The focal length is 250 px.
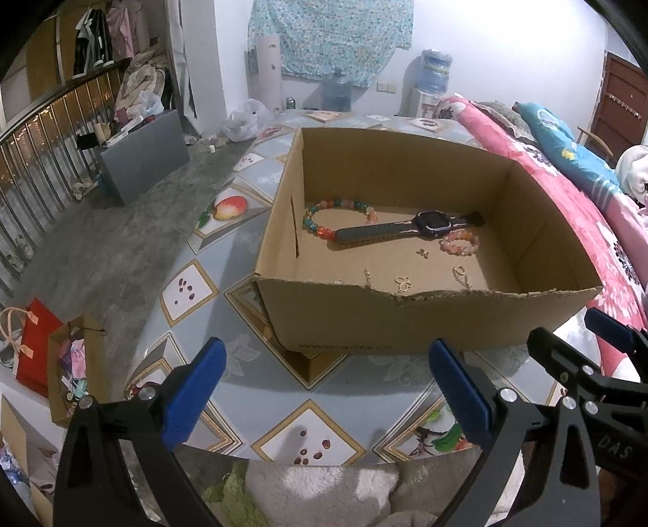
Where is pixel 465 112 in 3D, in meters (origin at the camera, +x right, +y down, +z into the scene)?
(0.502, -0.545, 0.674)

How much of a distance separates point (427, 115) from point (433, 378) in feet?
7.022

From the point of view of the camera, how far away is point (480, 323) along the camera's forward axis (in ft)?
0.508

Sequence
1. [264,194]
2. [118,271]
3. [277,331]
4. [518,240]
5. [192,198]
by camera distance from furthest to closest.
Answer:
[192,198], [118,271], [264,194], [518,240], [277,331]

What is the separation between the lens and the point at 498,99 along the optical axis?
4.819ft

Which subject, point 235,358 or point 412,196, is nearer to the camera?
point 235,358

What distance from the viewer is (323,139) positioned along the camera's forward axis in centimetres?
27.3

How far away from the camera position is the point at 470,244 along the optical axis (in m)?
0.296

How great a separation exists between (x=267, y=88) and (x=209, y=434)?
7.278 feet

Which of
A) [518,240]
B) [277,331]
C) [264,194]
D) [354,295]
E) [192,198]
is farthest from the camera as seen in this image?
[192,198]

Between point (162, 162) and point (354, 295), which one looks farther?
point (162, 162)

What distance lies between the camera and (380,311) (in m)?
0.142

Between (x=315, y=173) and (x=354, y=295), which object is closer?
(x=354, y=295)

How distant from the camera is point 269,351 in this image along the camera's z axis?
0.214 meters

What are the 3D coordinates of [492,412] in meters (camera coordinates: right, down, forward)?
(0.052, 0.045, 0.054)

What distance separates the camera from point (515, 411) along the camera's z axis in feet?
0.164

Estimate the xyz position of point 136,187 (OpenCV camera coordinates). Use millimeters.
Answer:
(-1130, -470, 1161)

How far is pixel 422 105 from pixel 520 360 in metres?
2.091

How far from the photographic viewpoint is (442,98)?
832mm

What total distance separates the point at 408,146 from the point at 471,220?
0.150 meters

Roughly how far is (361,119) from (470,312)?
2.042ft

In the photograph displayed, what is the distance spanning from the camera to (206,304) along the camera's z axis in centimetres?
24.2

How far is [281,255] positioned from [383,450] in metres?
0.178
